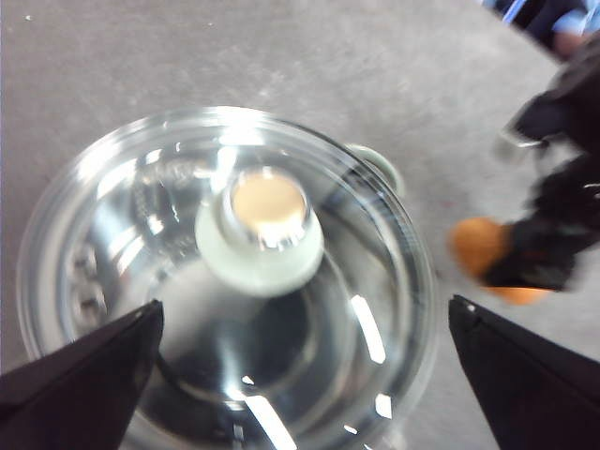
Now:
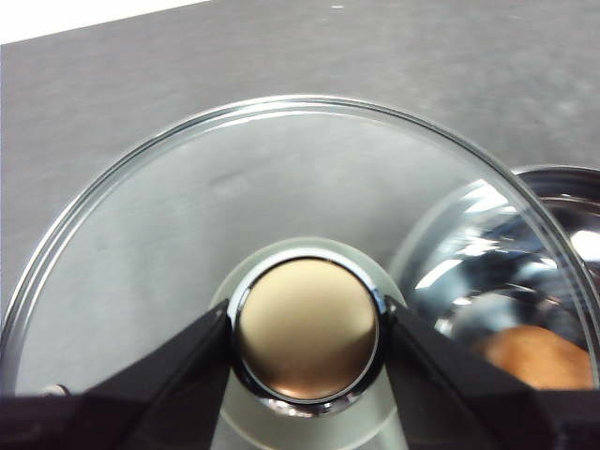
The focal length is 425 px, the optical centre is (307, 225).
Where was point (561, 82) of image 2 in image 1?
[260, 73]
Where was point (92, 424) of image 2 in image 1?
on the gripper
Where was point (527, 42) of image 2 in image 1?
[228, 43]
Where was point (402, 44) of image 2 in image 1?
[110, 50]
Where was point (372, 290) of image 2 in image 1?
moved
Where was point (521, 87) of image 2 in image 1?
[227, 80]
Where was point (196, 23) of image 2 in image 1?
out of view
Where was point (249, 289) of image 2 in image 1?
moved
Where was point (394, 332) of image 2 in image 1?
on the gripper
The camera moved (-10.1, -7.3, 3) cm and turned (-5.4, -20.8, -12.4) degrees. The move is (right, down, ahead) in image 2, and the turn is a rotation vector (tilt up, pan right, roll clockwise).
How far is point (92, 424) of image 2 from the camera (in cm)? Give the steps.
Same point in image 1: it moves with the camera, so can't triangulate
Depth by eye ≈ 5.7 cm
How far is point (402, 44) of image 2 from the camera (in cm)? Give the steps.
Same point in image 1: (110, 50)
Lens distortion: small
Corrected for the turn = (110, 50) rotated by (5.4, 20.8, 12.4) degrees = (315, -4)
Parallax in x = 315 - 402 = -87 px
Pixels from centre = 315 - 307 = 8 px
Depth = (focal length * move right - pixels from centre * move ahead) / parallax = (425 * (-10.1) - 8 * 3) / (-87) = (-4292.5 - 24) / (-87) = -4316.5 / (-87) = 49.6 cm
